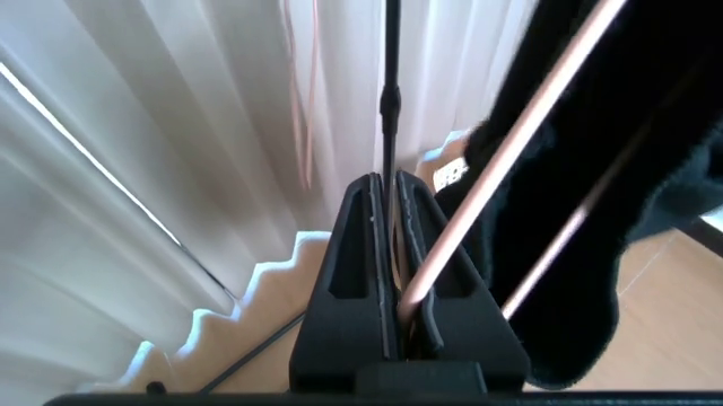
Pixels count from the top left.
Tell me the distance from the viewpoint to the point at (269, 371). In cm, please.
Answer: 113.3
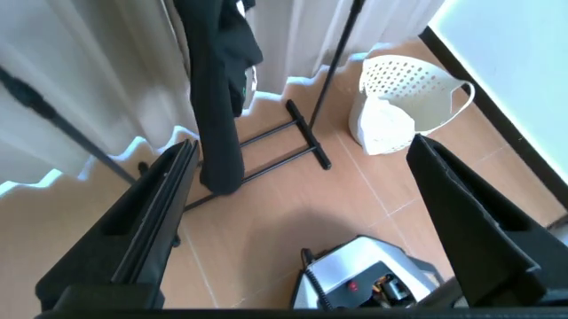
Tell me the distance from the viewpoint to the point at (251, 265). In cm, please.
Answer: 121.0
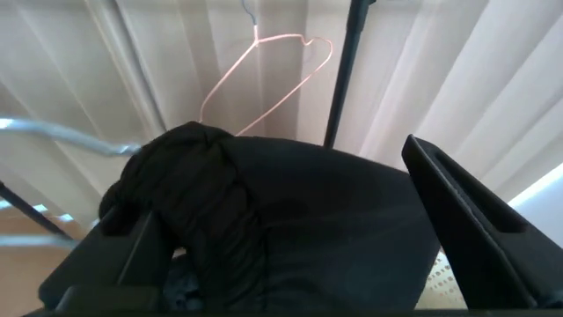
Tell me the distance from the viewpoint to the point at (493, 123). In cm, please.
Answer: 90.0
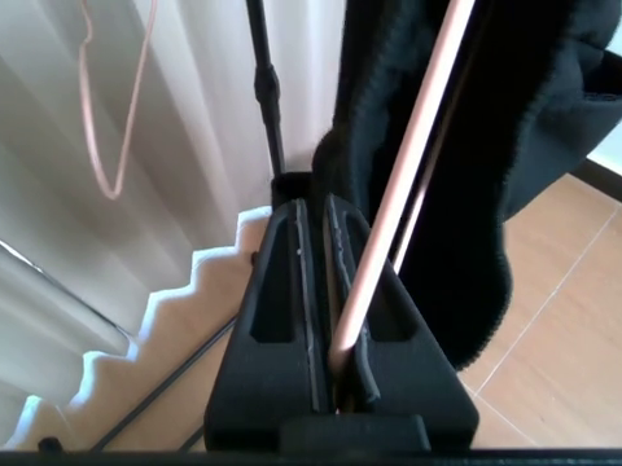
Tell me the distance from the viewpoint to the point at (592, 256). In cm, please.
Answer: 136.2
